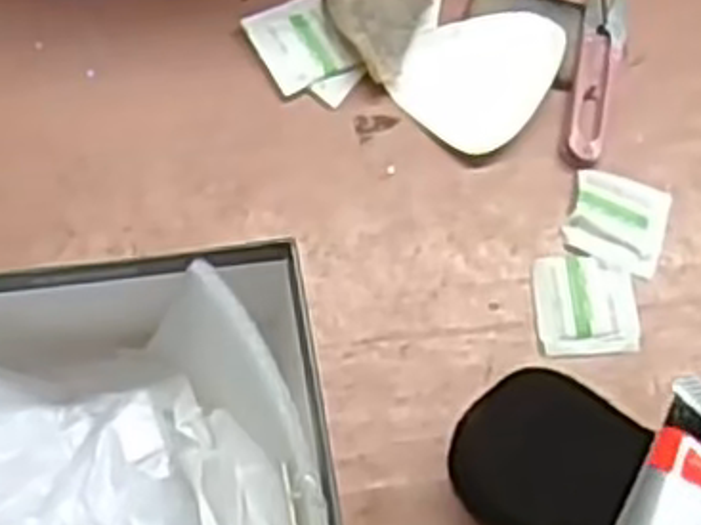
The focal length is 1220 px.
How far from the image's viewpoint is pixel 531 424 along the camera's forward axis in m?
0.49

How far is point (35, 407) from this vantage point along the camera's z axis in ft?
1.58

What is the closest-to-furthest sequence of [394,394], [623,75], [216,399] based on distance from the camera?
1. [216,399]
2. [394,394]
3. [623,75]

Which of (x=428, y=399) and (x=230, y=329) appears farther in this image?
(x=428, y=399)

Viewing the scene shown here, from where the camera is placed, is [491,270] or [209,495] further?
[491,270]

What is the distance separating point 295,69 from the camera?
561mm

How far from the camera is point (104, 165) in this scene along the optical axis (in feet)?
1.77

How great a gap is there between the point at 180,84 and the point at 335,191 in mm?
88

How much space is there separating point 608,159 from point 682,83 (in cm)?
5.7

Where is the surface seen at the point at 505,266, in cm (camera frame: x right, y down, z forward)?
(6.8, 0.1, 54.3)

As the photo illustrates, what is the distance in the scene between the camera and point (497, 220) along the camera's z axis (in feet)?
1.81

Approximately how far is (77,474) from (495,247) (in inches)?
8.19

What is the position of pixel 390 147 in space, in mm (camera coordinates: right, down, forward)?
(18, -53, 558)

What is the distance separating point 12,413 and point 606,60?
31.7 centimetres

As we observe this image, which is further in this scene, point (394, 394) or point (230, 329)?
point (394, 394)

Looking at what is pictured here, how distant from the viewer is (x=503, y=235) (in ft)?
1.80

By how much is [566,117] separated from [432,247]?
0.304 feet

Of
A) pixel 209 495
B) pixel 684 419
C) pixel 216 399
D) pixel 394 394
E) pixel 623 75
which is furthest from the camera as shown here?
pixel 623 75

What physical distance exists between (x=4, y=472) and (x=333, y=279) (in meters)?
0.16

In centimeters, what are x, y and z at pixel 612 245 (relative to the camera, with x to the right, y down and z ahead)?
(11.6, -0.8, 55.1)

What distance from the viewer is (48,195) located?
53.2 centimetres

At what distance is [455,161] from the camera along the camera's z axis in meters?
0.56

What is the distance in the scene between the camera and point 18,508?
0.46 meters
